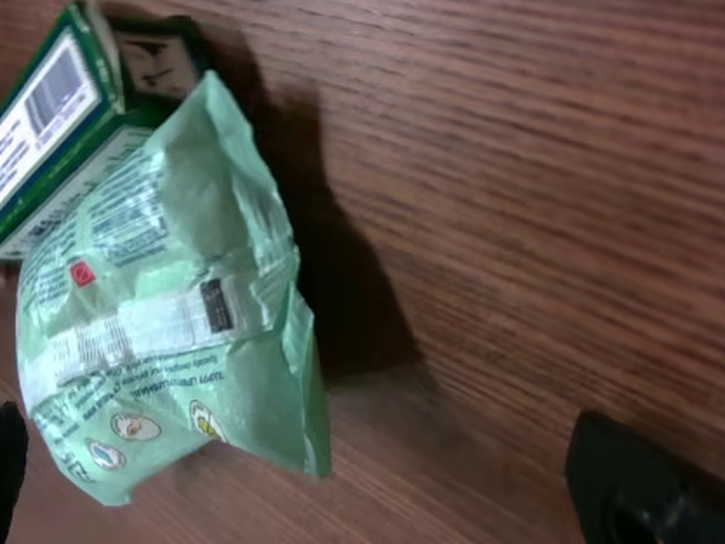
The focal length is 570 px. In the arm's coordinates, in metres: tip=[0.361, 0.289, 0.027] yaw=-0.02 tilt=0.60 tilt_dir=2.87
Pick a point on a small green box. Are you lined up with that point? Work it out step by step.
Small green box: pixel (32, 138)
Spot straight below the gripper: (393, 344)
Offset right in the picture ≈ -0.081 m
Offset up in the picture ≈ 0.043 m
Picture right, in the arm's axes = (cos(yaw), sin(yaw)) = (cos(-0.02), sin(-0.02)) = (1.000, -0.020)
Picture up, in the arm's axes = (-sin(yaw), cos(yaw)) = (0.020, 1.000)
Move = offset right × picture right + offset up × picture up = -0.081 × (1.000, -0.020) + 0.043 × (0.020, 1.000) = (-0.080, 0.045) m
Target = tip + move = (0.361, 0.289) + (-0.080, 0.045) = (0.281, 0.334) m
Distance to move = √((-0.080)² + 0.045²) = 0.092 m
Lined up (within 0.02 m)? 0.092 ≥ 0.02, so no
